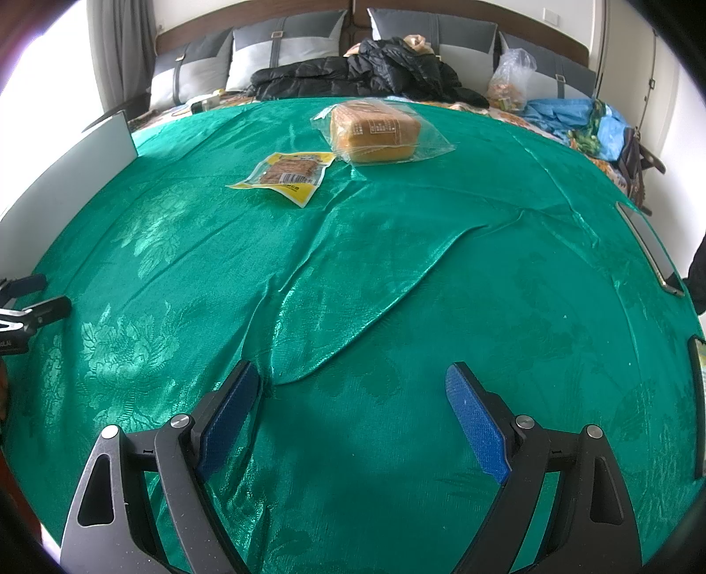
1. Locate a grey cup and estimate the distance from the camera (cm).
This photo doesn't show any grey cup.
2. Distance from the spot at pixel [212, 98] to the spot at pixel [541, 301]?
116.3 cm
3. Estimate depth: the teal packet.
I don't see the teal packet anywhere in the frame.
4. How far do you reckon the yellow packet at [289, 175] is from the spot at pixel [424, 208]?
11.6 cm
5. Point to a black puffy jacket.
[366, 73]
6. At which pixel can you see the green cloth, and how far away, in cm?
[397, 309], 14.2 cm
